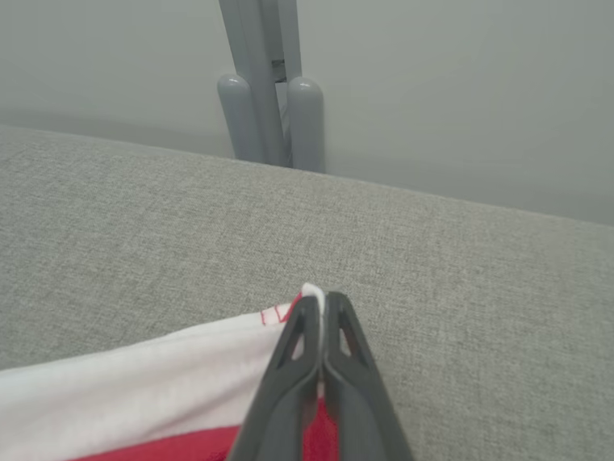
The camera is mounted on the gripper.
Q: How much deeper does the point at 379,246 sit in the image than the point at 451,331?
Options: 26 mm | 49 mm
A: 26 mm
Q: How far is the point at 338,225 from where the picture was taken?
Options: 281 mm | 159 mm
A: 159 mm
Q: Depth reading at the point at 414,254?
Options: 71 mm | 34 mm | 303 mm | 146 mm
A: 146 mm
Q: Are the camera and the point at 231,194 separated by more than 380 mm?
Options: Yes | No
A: No
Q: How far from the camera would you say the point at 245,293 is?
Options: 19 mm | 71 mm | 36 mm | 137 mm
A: 137 mm
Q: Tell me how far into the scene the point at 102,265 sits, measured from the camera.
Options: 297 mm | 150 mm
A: 150 mm
